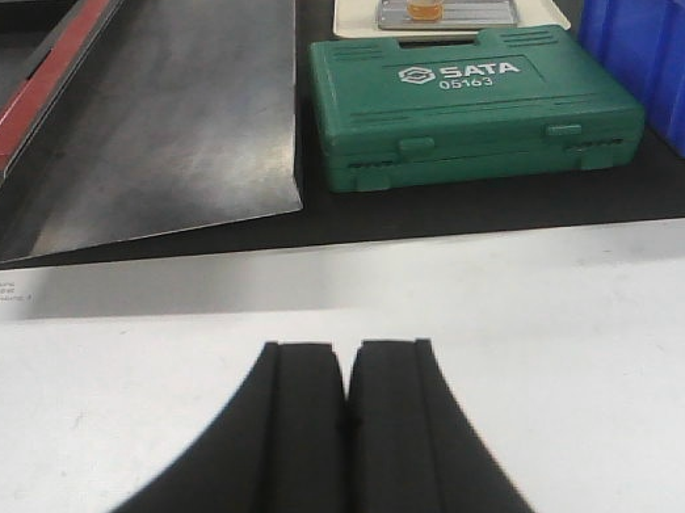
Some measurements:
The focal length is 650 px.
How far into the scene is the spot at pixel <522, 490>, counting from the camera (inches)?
Roughly 19 inches.
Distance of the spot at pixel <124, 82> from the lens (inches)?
Roughly 35 inches.
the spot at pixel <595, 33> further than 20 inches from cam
Yep.
